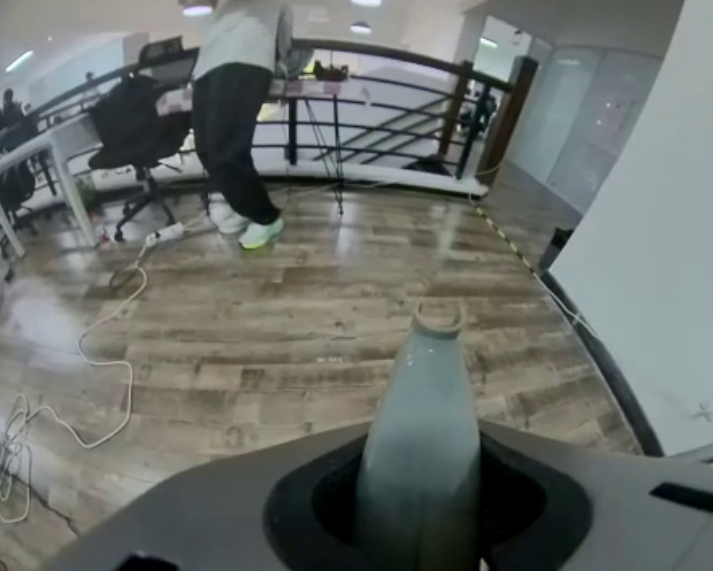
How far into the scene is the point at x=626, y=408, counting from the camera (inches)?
21.7 inches
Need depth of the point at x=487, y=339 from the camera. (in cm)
88.5 centimeters
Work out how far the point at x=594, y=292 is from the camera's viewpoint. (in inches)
31.8 inches
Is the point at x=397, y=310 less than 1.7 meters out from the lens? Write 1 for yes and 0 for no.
1
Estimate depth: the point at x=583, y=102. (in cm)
199.2 centimeters
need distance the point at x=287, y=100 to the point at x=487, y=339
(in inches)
76.0 inches
